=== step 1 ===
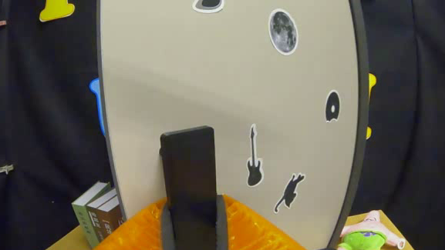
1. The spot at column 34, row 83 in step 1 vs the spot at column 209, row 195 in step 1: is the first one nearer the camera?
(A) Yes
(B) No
B
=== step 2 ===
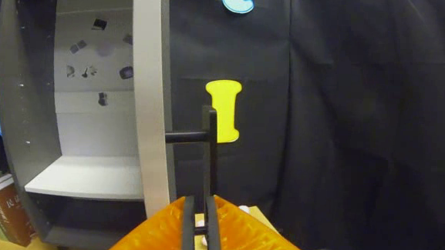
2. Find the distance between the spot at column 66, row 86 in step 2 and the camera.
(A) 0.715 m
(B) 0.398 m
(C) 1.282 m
B
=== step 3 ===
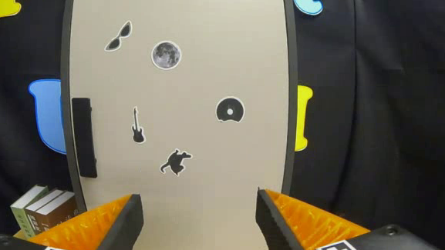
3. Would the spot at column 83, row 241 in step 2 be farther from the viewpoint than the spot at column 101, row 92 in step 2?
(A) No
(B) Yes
A
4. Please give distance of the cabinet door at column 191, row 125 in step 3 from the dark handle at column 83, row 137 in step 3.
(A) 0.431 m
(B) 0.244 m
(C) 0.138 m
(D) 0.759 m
C
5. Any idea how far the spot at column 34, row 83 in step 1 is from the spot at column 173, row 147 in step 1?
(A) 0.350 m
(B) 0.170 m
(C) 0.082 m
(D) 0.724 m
D
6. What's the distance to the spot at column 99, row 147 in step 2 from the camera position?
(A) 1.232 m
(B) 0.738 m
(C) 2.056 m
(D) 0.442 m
D
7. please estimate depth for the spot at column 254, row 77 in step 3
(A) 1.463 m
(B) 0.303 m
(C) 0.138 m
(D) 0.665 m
B
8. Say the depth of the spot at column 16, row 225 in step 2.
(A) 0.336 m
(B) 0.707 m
A
